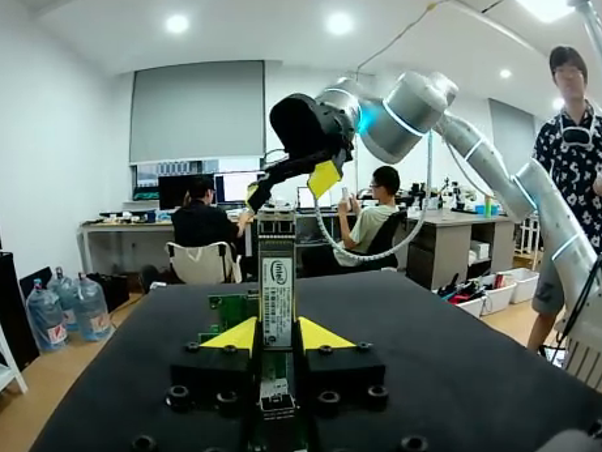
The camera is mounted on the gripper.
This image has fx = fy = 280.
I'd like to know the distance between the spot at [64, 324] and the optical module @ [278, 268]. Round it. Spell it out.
two hundred nine centimetres
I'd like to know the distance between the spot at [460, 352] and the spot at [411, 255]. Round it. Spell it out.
one hundred ninety-two centimetres
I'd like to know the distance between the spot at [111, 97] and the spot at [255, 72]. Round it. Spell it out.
one hundred eighty-four centimetres
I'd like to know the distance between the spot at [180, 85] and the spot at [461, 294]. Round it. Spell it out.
three hundred sixty-one centimetres
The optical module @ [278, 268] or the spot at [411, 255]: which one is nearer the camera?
the optical module @ [278, 268]
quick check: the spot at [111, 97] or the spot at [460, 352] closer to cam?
the spot at [460, 352]
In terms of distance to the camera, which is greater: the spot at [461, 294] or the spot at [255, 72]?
the spot at [255, 72]
